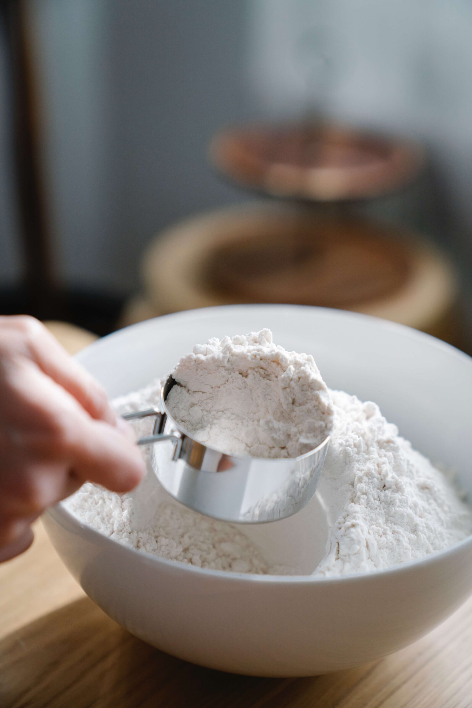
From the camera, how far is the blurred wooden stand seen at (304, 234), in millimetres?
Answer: 1211 mm.
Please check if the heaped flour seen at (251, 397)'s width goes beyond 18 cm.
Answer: No.
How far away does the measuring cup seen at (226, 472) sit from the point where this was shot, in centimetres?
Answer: 43.6 cm.
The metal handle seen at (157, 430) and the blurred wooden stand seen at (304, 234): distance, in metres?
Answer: 0.787 m.
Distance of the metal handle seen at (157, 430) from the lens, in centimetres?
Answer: 45.4 cm.
